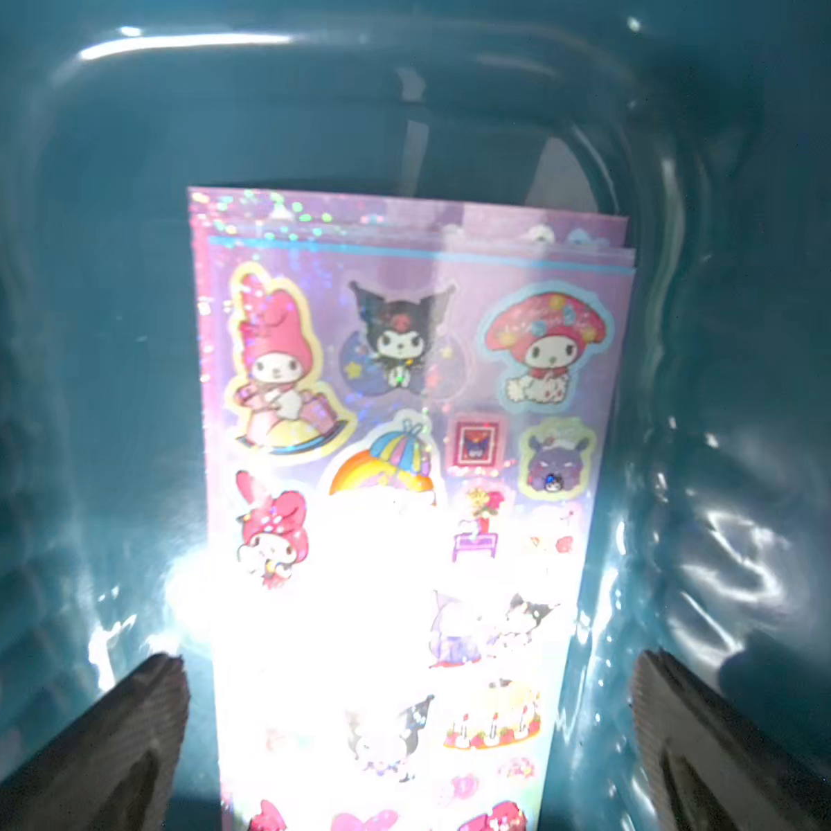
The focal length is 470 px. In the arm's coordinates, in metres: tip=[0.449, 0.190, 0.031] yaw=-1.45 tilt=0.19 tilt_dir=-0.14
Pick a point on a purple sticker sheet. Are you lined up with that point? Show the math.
Purple sticker sheet: pixel (413, 330)
Spot straight below the gripper: (398, 602)
Error right in the image ≈ 0.003 m
Error up in the image ≈ 0.063 m
Image right, in the arm's axes = (cos(yaw), sin(yaw)) = (cos(-1.45), sin(-1.45)) = (0.121, -0.993)
Image up, in the arm's axes = (-sin(yaw), cos(yaw)) = (0.993, 0.121)
Move = error right * image right + error up * image up = 0.003 * (0.121, -0.993) + 0.063 * (0.993, 0.121) = (0.063, 0.005) m
Target = tip + move = (0.449, 0.190) + (0.063, 0.005) = (0.512, 0.195) m
Length of the move = sqrt(0.063^2 + 0.005^2) = 0.063 m
Lined up (within 0.02 m)? 0.063 >= 0.02, so no
